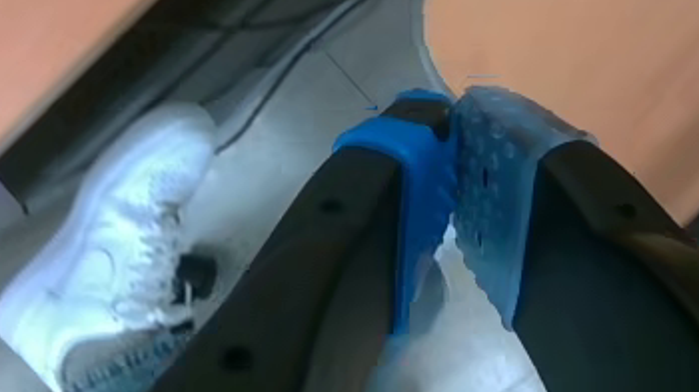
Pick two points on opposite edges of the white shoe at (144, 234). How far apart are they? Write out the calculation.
Real span ≈ 25.2 cm
Edges: (42, 378), (215, 136)
Apparent span = √((215 - 42)² + (378 - 136)²) = 297 px
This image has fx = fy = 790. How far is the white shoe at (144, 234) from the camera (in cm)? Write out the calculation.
Distance from the camera = focal length · real span / apparent span = 790 · 25.2 / 297 = 67.0 cm
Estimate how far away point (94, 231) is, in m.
0.662
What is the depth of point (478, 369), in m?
1.238
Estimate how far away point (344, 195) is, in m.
0.094
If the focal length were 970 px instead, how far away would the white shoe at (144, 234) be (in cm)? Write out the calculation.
Distance from the camera = focal length · real span / apparent span = 970 · 25.2 / 297 = 82.3 cm
